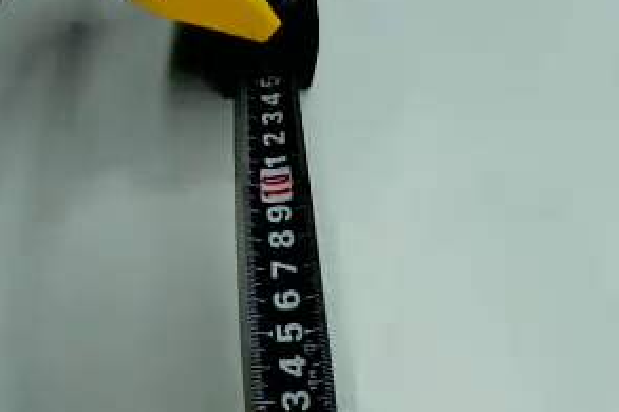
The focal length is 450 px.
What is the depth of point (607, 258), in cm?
15.2
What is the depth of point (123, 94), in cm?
19.1
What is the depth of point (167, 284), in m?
0.16
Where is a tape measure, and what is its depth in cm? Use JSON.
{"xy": [290, 379], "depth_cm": 11.4}
